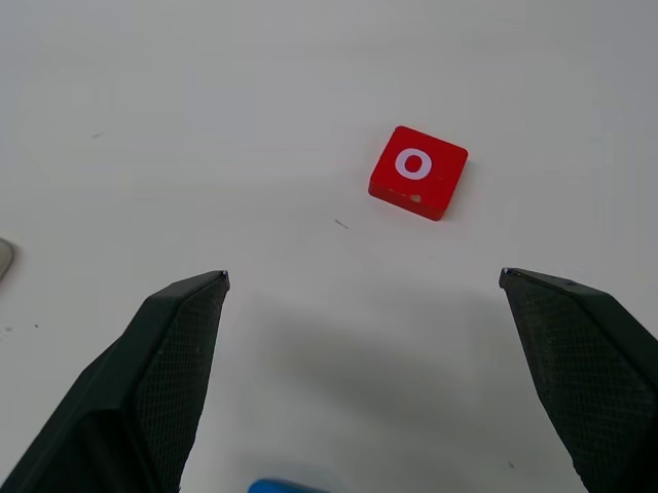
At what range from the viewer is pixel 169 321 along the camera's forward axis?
70mm

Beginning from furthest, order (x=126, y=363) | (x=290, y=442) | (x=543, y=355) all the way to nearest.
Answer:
1. (x=290, y=442)
2. (x=543, y=355)
3. (x=126, y=363)

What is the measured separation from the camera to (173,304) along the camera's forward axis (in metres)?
0.074

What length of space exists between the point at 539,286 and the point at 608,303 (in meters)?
0.016

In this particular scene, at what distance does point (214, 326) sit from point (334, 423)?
0.058 meters

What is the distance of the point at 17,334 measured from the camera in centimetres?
14.5

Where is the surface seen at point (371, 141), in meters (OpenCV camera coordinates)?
(0.021, -0.046, 0.175)

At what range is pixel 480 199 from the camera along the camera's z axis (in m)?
0.163

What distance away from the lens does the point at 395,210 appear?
0.161 metres

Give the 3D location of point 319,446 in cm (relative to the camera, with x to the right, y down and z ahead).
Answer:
(-0.1, 6.1, 12.4)

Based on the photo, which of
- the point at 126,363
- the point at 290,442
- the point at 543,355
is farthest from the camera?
the point at 290,442

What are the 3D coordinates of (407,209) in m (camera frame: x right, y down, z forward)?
(0.033, -0.016, 0.161)

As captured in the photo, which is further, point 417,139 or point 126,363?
point 417,139

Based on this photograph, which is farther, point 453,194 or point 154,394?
point 453,194

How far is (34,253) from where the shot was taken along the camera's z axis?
6.21 inches

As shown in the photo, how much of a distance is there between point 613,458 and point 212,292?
81 mm

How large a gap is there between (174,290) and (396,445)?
0.086m

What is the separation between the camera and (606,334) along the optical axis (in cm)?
6.7

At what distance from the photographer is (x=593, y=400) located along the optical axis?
0.069m

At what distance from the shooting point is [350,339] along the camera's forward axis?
139 mm

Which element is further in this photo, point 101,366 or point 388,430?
point 388,430

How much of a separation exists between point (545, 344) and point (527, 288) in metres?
0.014
